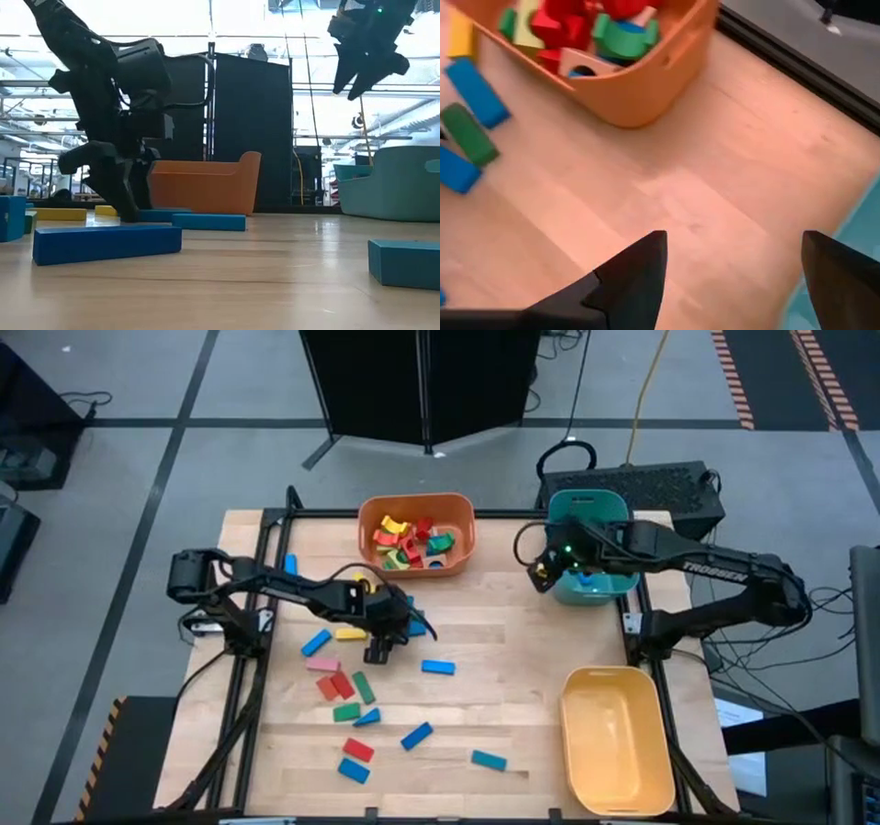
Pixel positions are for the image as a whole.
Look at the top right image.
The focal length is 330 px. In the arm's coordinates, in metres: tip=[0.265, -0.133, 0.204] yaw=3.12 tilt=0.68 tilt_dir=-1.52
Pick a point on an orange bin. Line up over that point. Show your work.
Orange bin: at (651, 87)
Where the gripper would land: (728, 275)
Error right in the picture ~ -0.064 m
Error up in the picture ~ 0.151 m
Picture right, in the arm's axes = (cos(yaw), sin(yaw)) = (cos(3.12), sin(3.12)) = (-1.000, 0.022)
Picture up, in the arm's axes = (-sin(yaw), cos(yaw)) = (-0.022, -1.000)
Move = error right * picture right + error up * picture up = -0.064 * (-1.000, 0.022) + 0.151 * (-0.022, -1.000) = (0.061, -0.152) m
Goal = tip + move = (0.265, -0.133) + (0.061, -0.152) = (0.326, -0.285) m
Distance to move = sqrt(0.061**2 + (-0.152)**2) = 0.164 m
Lined up already (within 0.02 m)? 0.164 >= 0.02, so no
